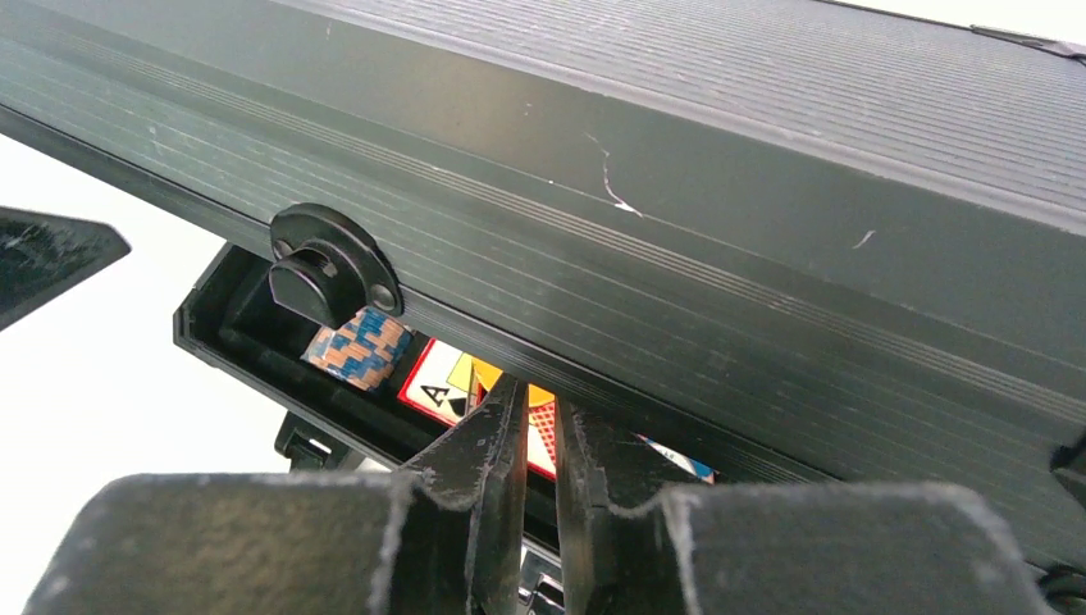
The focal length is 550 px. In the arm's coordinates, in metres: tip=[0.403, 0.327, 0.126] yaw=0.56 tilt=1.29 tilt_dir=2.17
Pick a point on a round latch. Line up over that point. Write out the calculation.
Round latch: at (329, 276)
Spot straight below the gripper: (541, 370)
Offset right in the picture: about -0.032 m
Offset up in the picture: about 0.005 m
Picture right, in the arm's axes = (cos(yaw), sin(yaw)) = (cos(0.56), sin(0.56)) = (0.847, 0.531)
Picture up, in the arm's axes = (-sin(yaw), cos(yaw)) = (-0.531, 0.847)
Move = offset right * picture right + offset up * picture up = -0.032 * (0.847, 0.531) + 0.005 * (-0.531, 0.847) = (-0.030, -0.013) m
Target = tip + move = (0.403, 0.327) + (-0.030, -0.013) = (0.373, 0.314) m
Distance to move = sqrt((-0.030)^2 + (-0.013)^2) = 0.033 m
Lined up before moving (within 0.02 m)? 0.033 >= 0.02, so no
